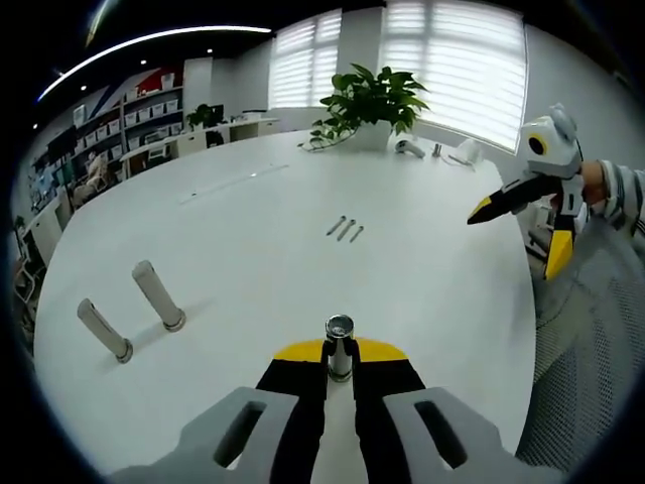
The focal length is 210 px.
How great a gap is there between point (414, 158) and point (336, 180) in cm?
47.0

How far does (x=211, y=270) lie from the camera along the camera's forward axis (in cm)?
20.2

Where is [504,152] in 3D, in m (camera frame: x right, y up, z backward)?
(1.677, 0.932, -1.484)

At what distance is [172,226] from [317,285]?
0.259 meters

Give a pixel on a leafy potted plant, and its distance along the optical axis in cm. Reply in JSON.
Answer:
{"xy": [369, 102], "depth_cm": 62.9}

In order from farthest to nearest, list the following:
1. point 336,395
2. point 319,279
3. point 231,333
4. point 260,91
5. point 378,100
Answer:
point 260,91 > point 378,100 > point 319,279 > point 231,333 > point 336,395

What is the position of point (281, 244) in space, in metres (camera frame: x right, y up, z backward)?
(-0.064, 0.002, -0.247)

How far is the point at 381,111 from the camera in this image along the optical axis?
0.640 metres

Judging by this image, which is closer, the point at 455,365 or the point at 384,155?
the point at 455,365

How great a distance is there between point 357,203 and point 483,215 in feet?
0.662

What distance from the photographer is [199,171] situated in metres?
0.491

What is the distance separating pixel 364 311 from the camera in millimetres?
179

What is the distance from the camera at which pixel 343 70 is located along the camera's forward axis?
7.032 ft

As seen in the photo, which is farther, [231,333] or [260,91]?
[260,91]

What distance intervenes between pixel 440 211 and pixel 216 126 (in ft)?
11.029

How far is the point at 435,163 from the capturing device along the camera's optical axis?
0.715 m

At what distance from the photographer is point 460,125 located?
169.3 cm

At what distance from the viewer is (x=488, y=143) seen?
1553mm

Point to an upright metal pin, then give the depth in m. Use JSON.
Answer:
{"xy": [339, 343], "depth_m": 0.101}
